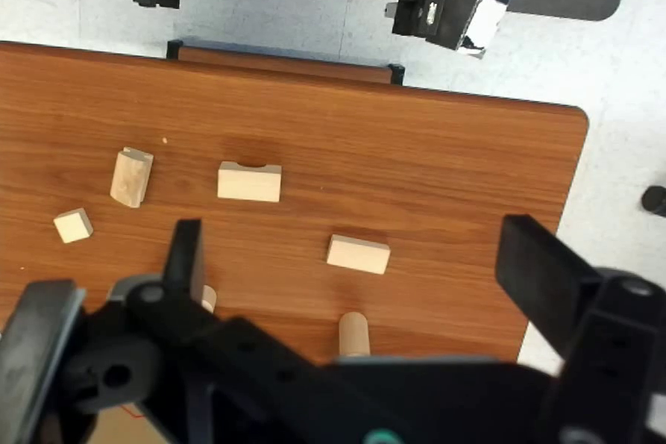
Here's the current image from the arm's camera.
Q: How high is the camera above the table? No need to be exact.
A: 53 cm
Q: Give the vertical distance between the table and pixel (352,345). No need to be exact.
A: 5 cm
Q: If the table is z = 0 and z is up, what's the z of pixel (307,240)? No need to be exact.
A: 0 cm
